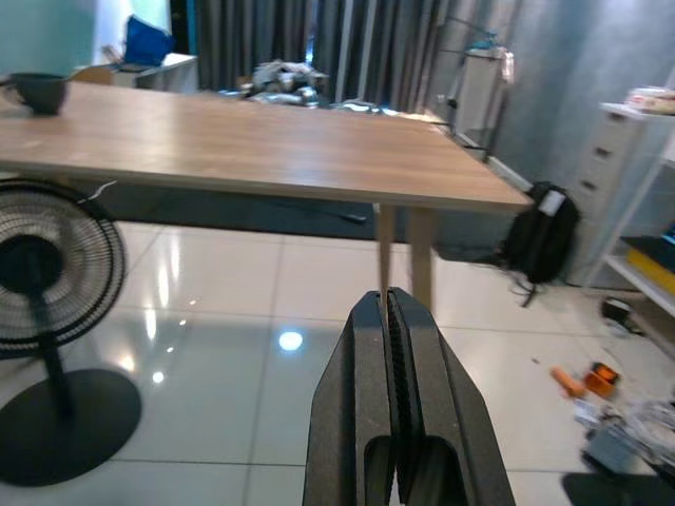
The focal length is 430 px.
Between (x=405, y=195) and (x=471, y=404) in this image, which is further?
(x=405, y=195)

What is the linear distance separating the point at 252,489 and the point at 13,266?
661 millimetres

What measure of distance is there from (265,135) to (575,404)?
1131mm

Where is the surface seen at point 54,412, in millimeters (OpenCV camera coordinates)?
(-652, 376, 976)

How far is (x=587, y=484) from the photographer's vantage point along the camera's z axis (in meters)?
0.99

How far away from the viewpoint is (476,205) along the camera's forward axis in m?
0.68

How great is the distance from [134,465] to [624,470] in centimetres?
112.9

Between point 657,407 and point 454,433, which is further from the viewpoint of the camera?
point 657,407

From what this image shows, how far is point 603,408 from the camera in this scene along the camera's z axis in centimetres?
121.8

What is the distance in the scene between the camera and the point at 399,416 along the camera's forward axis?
73mm

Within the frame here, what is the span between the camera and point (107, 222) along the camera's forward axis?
85.4 centimetres

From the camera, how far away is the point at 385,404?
0.236ft

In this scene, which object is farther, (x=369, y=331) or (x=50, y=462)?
(x=50, y=462)

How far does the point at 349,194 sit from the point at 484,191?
24.8 cm

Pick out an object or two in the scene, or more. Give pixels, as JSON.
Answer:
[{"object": "table", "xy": [253, 147]}]

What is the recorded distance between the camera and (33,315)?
2.683 feet

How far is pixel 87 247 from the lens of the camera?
0.84 meters

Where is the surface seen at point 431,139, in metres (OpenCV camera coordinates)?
(0.222, -0.259, 1.005)
